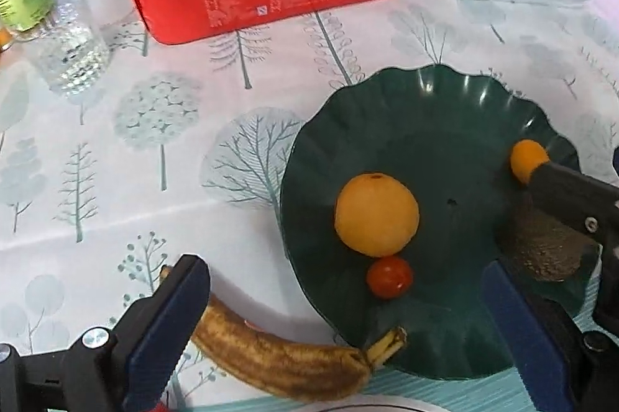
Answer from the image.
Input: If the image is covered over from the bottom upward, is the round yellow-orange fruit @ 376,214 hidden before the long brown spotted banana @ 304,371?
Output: no
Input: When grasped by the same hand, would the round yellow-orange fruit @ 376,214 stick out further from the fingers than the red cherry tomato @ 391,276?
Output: yes
